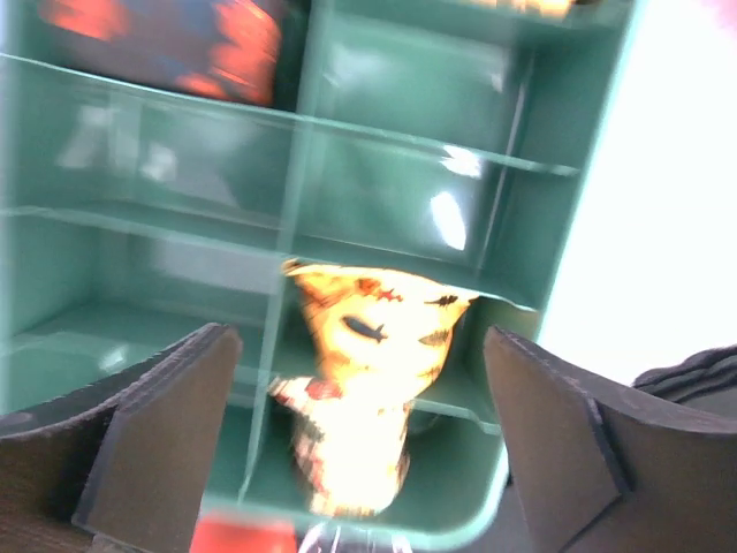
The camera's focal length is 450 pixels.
> From where the camera stands, is the spot at (547, 275) or the spot at (518, 51) closer?
The spot at (547, 275).
> From where the camera stands, is the spot at (182, 495) or the spot at (707, 186) closer?
The spot at (182, 495).
> Need depth of the spot at (374, 127) from the camera.
~252 mm.
> What depth does the camera see the spot at (294, 241) at?
~241 mm.
> Work out how far the spot at (337, 105) is from the camera's viewpoint.
~250 mm.
> How far off is the spot at (374, 127) from the spot at (518, 51)?
~87 mm.
> Using depth, how far is the spot at (707, 186) from the spot at (294, 241)?
~242 mm.
